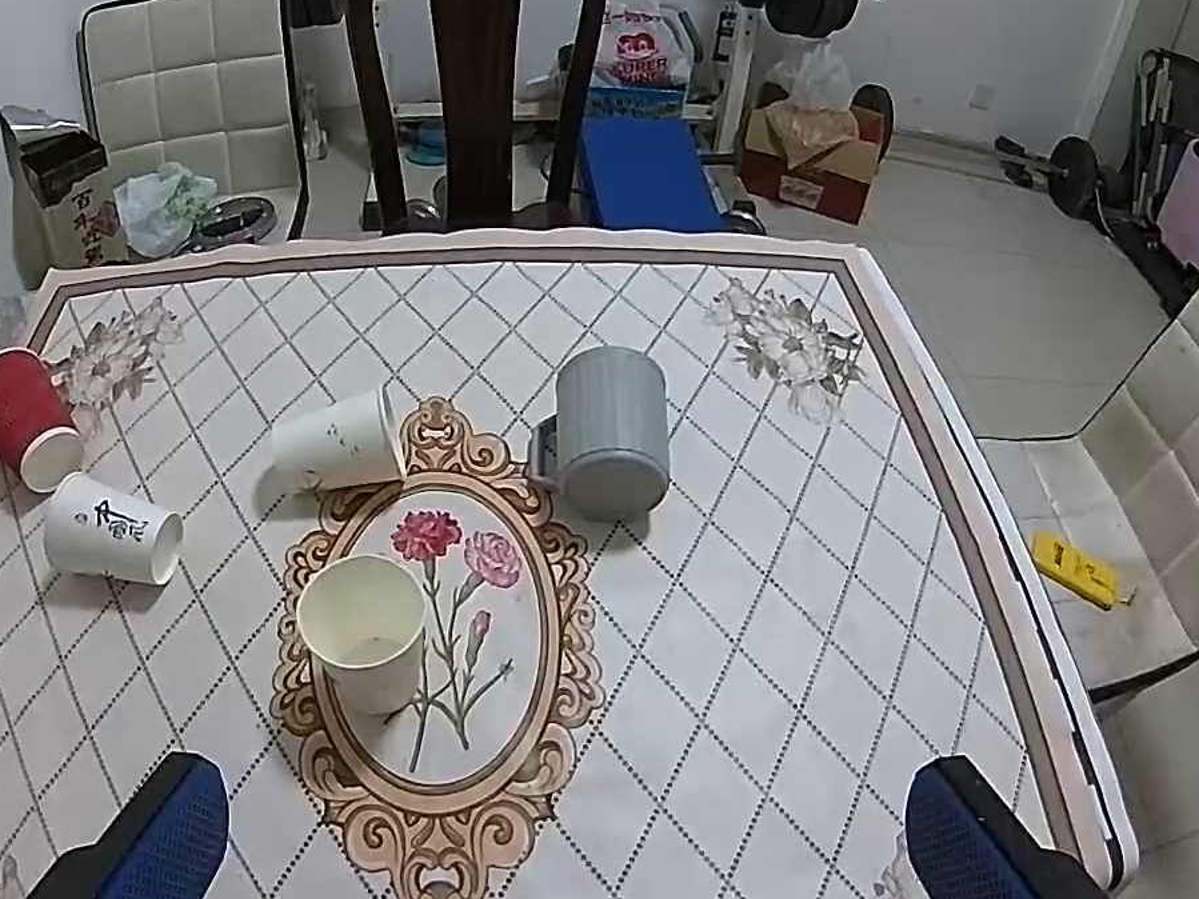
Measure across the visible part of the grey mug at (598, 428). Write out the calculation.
Actual size ≈ 12.5 cm
Opposite edges: (598, 347), (598, 520)
Apparent size = 520 − 347 = 173 px
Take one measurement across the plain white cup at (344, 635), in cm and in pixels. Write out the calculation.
Actual size ≈ 7.0 cm
Opposite edges: (300, 635), (423, 635)
Apparent size = 423 − 300 = 123 px
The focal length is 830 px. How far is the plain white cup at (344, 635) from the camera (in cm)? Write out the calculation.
Depth = focal length × actual size / apparent size = 830 × 7.0 / 123 = 47.2 cm
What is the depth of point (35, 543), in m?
0.556
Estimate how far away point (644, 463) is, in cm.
54.5
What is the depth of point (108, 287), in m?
0.741
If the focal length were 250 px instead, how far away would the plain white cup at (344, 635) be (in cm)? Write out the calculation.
Depth = focal length × actual size / apparent size = 250 × 7.0 / 123 = 14.2 cm
